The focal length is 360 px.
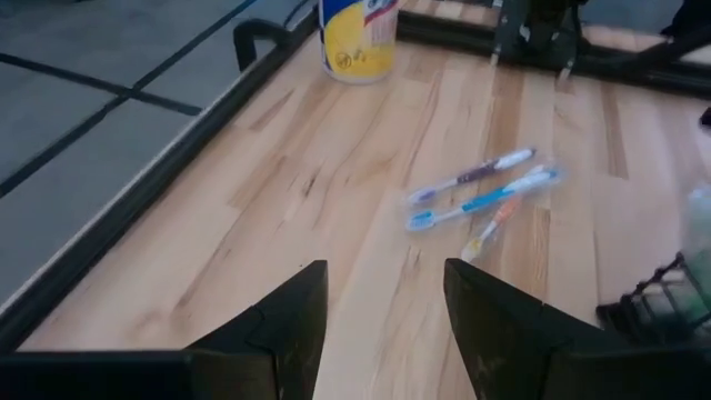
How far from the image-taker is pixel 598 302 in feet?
1.049

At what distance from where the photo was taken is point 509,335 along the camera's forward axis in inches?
2.77

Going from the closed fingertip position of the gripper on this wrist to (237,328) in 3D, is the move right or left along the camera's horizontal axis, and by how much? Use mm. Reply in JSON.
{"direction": "left", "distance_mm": 32}

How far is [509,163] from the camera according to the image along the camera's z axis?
0.418 metres

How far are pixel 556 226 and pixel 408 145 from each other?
0.189 m

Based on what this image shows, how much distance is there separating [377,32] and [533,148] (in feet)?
0.824

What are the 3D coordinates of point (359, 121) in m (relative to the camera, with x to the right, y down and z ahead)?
(0.002, -0.108, 0.474)

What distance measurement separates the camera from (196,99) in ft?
6.269

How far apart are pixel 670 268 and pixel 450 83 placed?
1.213 ft

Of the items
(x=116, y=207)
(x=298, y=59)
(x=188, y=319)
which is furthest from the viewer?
(x=298, y=59)

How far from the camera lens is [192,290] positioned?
32.1cm

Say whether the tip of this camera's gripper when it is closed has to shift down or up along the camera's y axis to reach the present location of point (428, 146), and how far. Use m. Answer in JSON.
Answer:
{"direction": "up", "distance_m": 0.090}

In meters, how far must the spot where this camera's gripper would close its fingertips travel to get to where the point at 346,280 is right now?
0.227

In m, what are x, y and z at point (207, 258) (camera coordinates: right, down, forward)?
(-0.144, 0.052, 0.342)

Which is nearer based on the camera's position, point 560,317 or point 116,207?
point 560,317

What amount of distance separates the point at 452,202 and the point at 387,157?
97 millimetres

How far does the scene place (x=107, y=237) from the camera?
0.342 m

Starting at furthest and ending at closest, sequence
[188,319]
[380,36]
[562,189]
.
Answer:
1. [380,36]
2. [562,189]
3. [188,319]

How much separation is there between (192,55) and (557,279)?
2.417m

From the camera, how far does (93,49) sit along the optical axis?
7.259 ft

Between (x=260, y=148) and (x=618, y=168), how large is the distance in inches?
17.02

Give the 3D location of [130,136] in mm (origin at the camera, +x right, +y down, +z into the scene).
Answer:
(-1098, -326, 1723)

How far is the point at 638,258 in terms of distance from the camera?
0.350 metres

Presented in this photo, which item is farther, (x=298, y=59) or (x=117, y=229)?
(x=298, y=59)

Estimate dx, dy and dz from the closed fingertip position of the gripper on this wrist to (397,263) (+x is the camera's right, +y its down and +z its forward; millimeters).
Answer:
(27, 38, 232)

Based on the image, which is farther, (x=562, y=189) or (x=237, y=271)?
(x=562, y=189)

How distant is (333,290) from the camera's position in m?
0.323
